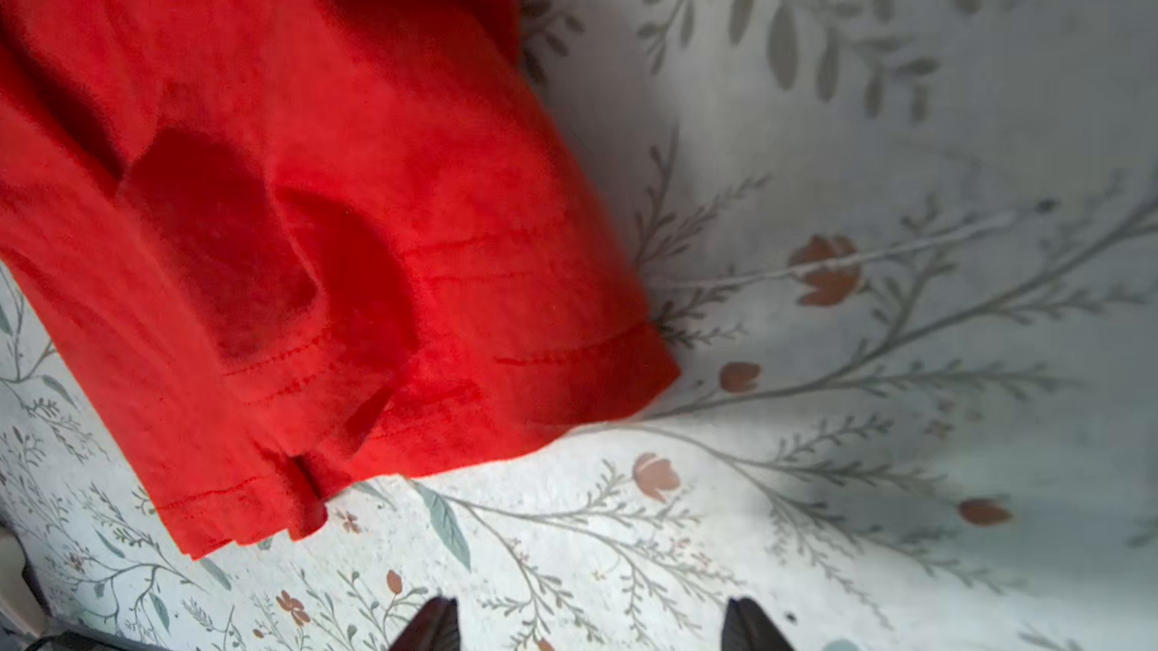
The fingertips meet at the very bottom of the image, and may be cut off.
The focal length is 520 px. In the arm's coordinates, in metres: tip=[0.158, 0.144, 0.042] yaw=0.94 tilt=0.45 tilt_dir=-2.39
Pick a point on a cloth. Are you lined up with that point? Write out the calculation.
Cloth: pixel (217, 106)
Where the gripper would land: (650, 506)
Gap right in the image ~ -0.113 m
Gap up in the image ~ 0.082 m
Image right, in the arm's axes = (cos(yaw), sin(yaw)) = (cos(0.94), sin(0.94)) = (0.590, 0.808)
Image up, in the arm's axes = (-sin(yaw), cos(yaw)) = (-0.808, 0.590)
Move = gap right * image right + gap up * image up = -0.113 * (0.590, 0.808) + 0.082 * (-0.808, 0.590) = (-0.133, -0.043) m
Target = tip + move = (0.158, 0.144) + (-0.133, -0.043) = (0.025, 0.101) m
Length of the move = sqrt((-0.133)**2 + (-0.043)**2) = 0.140 m
Lined up (within 0.02 m)? 0.140 >= 0.02, so no
